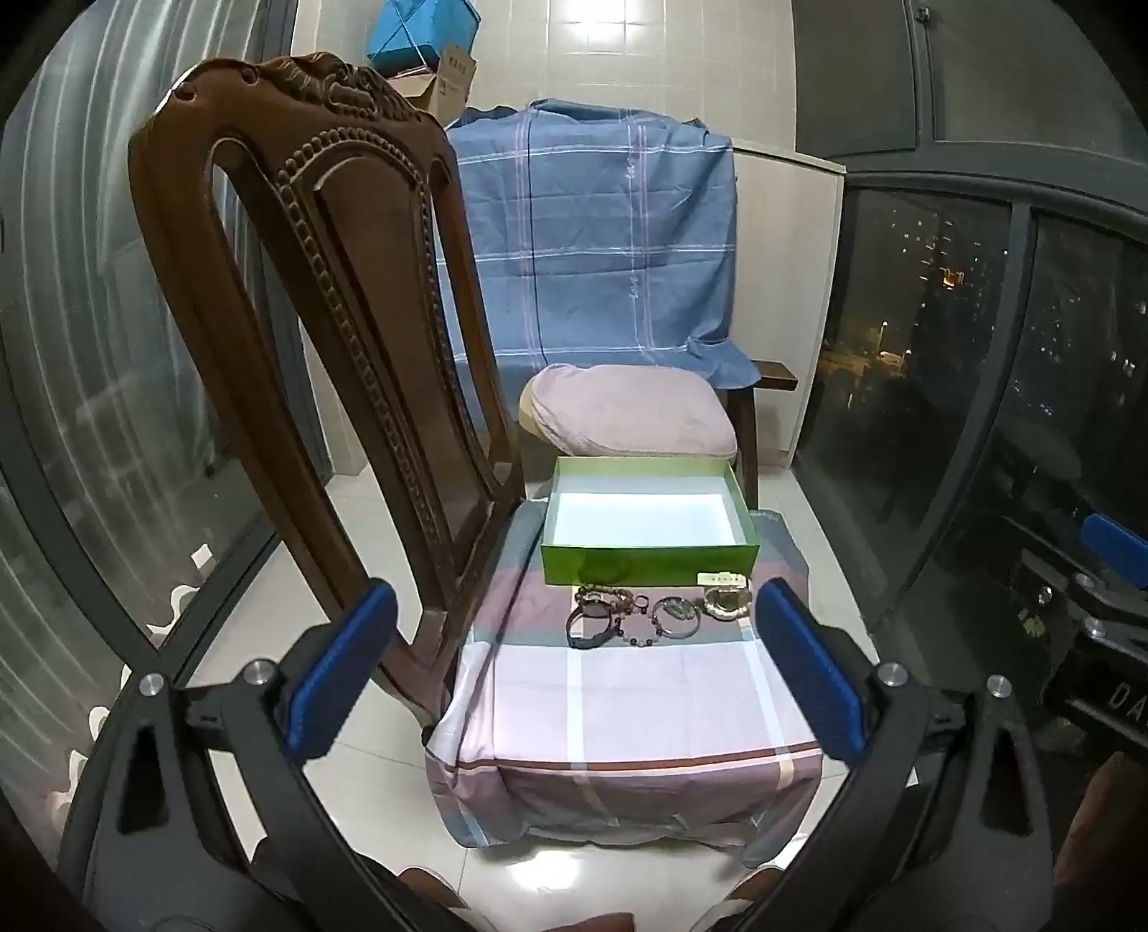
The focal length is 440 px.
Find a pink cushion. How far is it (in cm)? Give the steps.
Position in the image: (600, 409)
Endpoints: (532, 408), (725, 412)
Apparent span = √((725 − 532)² + (412 − 408)²) = 193 px
Actual span ≈ 37.2 cm
Depth = focal length × actual span ÷ apparent span = 440 × 37.2 ÷ 193 = 84.8 cm
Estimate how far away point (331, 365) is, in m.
0.28
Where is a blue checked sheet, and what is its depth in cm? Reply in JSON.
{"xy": [600, 215], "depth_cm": 110.7}
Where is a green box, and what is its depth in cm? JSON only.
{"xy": [623, 519], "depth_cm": 66.2}
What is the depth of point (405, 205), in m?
0.35
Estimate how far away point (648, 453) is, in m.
0.71
